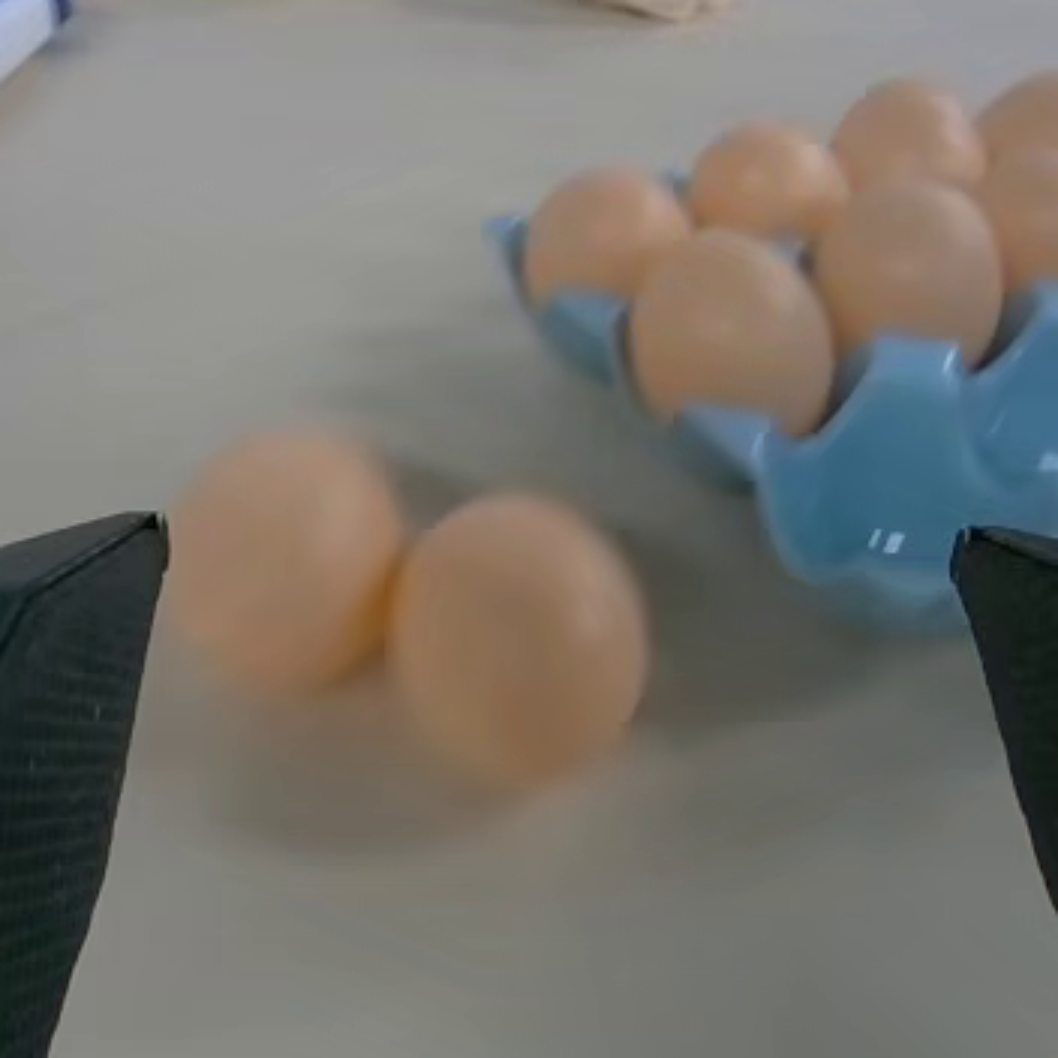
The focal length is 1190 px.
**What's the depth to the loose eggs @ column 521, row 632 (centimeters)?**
I'd estimate 16.6cm.

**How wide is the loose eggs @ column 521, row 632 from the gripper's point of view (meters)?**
That'd be about 0.038m.

